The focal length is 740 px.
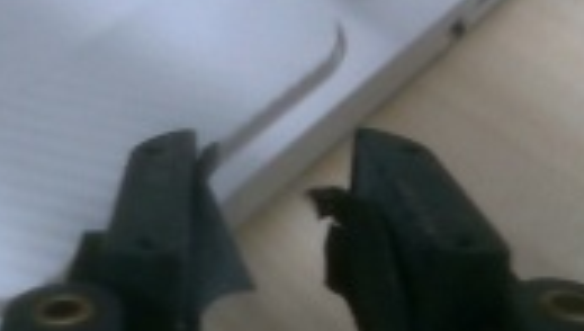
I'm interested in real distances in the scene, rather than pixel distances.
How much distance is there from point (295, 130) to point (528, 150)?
5.2 cm

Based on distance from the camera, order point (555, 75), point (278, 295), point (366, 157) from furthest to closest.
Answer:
1. point (555, 75)
2. point (278, 295)
3. point (366, 157)

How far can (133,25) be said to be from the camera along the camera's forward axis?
0.15 m

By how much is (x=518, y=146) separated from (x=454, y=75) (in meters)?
0.02

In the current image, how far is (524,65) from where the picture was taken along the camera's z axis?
6.81 inches

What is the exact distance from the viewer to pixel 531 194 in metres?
0.15

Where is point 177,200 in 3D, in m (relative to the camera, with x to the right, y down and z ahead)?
(-0.014, 0.004, 0.085)

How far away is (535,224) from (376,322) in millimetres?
73

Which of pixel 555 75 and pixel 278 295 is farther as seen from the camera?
pixel 555 75

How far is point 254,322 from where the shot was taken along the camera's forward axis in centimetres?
13.7

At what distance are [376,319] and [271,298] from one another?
5.3 centimetres

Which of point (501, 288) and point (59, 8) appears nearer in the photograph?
point (501, 288)

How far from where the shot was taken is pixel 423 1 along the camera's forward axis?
6.28 inches

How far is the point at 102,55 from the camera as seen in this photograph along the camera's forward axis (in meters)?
0.15

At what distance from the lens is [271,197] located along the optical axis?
0.15 meters

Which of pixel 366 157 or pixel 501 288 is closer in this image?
pixel 501 288

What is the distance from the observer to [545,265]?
147 mm

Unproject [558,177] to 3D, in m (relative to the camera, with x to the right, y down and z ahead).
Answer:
(0.054, 0.002, 0.158)

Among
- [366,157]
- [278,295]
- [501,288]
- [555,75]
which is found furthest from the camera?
[555,75]

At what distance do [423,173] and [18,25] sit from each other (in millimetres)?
101

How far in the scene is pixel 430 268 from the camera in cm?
7.5

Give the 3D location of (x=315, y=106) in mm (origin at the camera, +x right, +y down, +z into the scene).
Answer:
(4, -12, 146)

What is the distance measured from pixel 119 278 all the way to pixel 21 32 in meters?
0.10
